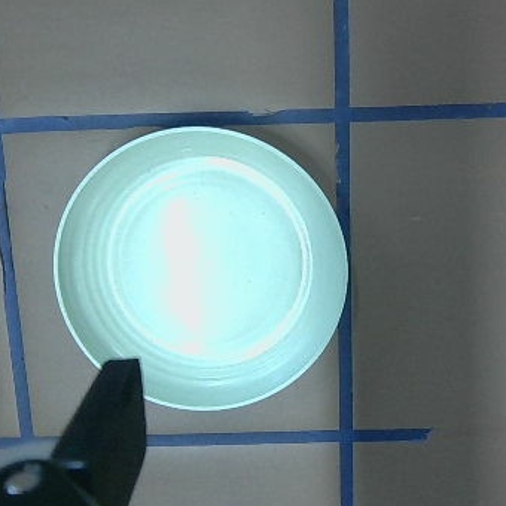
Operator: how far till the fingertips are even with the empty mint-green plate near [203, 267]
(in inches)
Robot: It's 12.6 in.
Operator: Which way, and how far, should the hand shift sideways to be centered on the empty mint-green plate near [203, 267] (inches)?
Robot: 3.4 in left, roughly.
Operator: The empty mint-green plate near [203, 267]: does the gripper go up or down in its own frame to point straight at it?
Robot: Go down.
